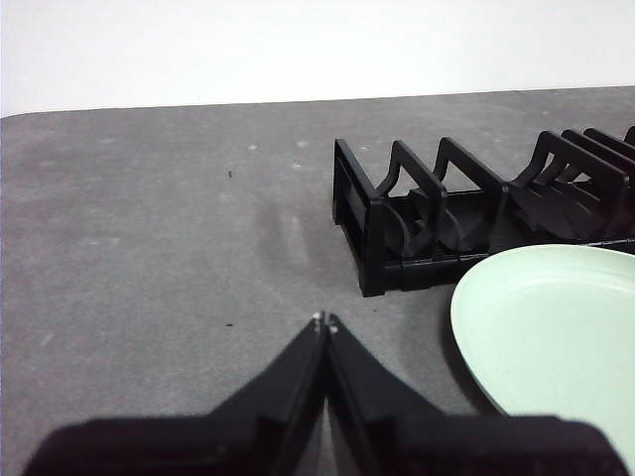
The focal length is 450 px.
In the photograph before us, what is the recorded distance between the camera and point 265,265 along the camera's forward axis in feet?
1.176

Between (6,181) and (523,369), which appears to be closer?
(523,369)

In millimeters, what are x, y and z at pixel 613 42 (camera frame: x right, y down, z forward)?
(502, -342, 783)

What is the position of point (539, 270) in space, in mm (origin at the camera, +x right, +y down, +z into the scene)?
(158, 23, 334)

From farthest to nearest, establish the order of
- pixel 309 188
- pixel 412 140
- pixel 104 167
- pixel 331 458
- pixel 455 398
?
pixel 412 140 → pixel 104 167 → pixel 309 188 → pixel 455 398 → pixel 331 458

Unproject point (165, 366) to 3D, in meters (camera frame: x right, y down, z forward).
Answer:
(-0.096, 0.077, 0.272)

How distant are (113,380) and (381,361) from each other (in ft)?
0.521

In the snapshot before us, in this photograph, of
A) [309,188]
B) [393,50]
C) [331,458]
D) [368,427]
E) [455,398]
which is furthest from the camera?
[393,50]

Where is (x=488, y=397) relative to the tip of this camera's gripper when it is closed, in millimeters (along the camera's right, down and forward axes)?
(85, 56, 103)

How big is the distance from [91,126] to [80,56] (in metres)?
0.118

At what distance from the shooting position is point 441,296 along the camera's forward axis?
33.3 cm

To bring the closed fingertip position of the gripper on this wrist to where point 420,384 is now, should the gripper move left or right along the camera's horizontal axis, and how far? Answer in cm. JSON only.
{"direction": "right", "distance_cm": 5.6}

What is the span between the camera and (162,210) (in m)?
0.431

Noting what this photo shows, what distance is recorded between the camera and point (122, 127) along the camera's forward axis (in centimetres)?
62.6

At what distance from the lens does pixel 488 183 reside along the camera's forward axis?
0.324 metres

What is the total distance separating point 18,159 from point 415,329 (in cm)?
50.1

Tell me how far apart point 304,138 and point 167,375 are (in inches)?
15.77

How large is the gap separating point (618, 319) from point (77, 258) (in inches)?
15.84

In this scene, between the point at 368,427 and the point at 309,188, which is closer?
the point at 368,427

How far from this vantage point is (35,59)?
0.646 m

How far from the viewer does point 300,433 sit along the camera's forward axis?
8.6 centimetres

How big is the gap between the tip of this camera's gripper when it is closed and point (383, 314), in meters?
0.187

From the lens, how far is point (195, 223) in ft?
1.351

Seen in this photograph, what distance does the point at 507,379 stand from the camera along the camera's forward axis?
0.265m

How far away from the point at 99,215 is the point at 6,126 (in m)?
0.338

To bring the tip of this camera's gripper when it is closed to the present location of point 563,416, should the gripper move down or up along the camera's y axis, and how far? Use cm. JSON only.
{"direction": "down", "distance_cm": 6.9}

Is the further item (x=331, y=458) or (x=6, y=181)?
(x=6, y=181)
